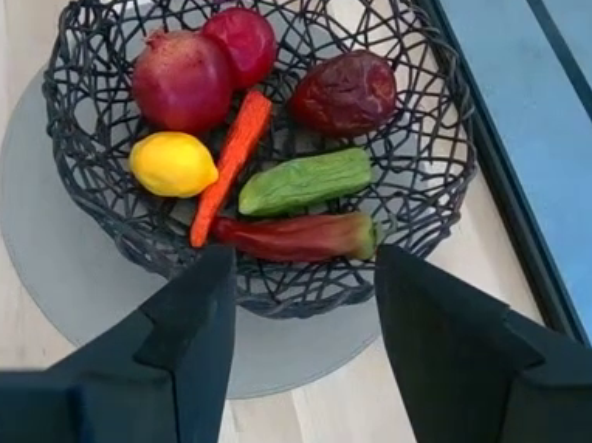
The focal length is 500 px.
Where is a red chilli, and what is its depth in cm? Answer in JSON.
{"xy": [289, 236], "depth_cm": 38.5}
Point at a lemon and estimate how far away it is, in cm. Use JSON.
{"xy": [172, 164], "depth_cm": 37.6}
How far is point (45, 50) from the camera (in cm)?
45.6
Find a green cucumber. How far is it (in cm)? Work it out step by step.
Location: (307, 178)
Edge pixels: (295, 158), (311, 205)
Span in the image = sqrt((311 - 295)^2 + (205 - 158)^2) = 50 px
Real span: about 4.0 cm
Distance from the camera = focal length * real span / span in the image = 500 * 4.0 / 50 = 40.0 cm
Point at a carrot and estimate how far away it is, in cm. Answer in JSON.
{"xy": [227, 158], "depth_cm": 40.9}
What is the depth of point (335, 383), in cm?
38.9
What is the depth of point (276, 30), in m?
0.49
